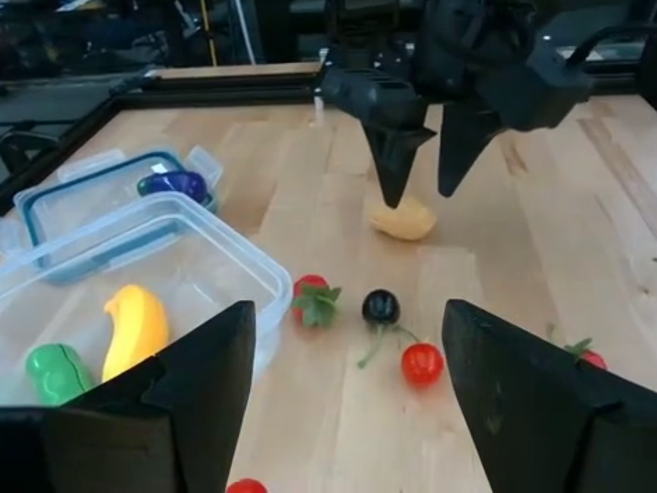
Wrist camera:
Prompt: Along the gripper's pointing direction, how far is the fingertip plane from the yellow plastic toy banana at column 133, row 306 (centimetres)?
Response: 17.1

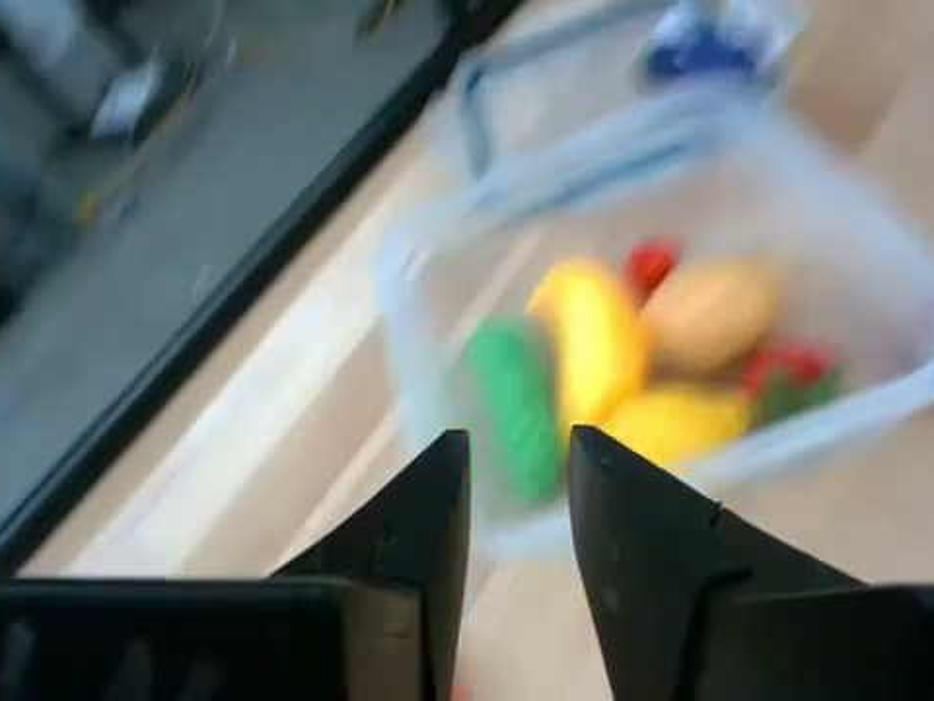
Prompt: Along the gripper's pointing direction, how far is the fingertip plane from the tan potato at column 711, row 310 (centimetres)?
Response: 13.4

